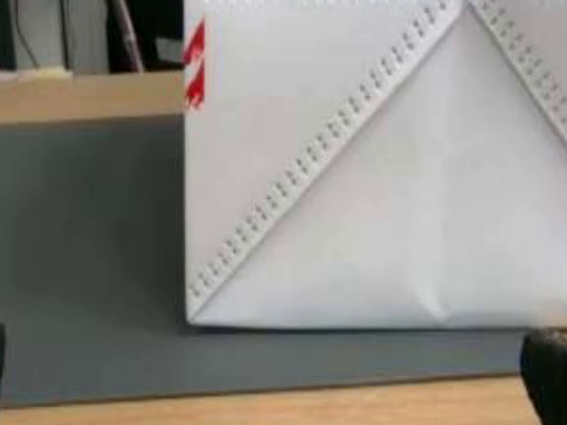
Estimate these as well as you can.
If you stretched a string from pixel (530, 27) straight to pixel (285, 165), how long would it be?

0.091 meters

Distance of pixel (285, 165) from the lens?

0.239 meters

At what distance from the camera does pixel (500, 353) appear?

0.250 meters

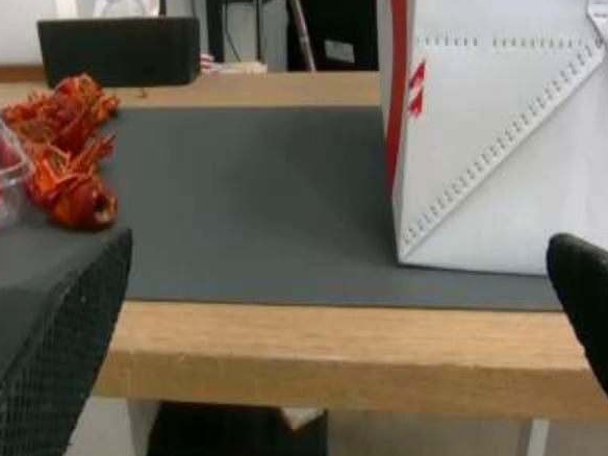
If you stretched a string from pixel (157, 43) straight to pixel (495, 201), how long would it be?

0.625 meters

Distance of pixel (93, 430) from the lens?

1.181 meters

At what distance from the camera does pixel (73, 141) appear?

0.463 meters

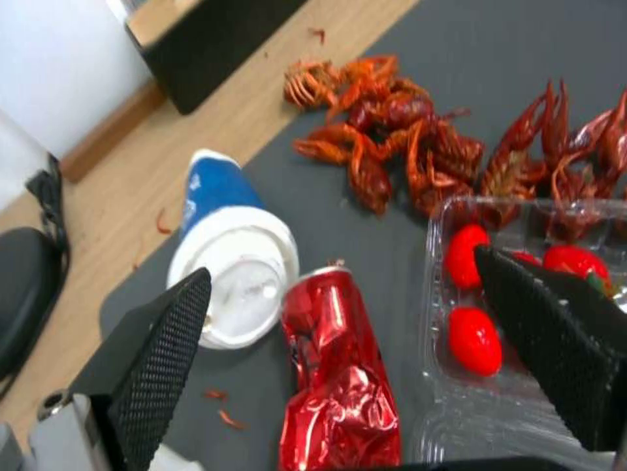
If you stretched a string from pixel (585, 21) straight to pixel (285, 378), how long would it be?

0.387 meters

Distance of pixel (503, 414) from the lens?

0.185 meters

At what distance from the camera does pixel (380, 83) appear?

0.306 meters

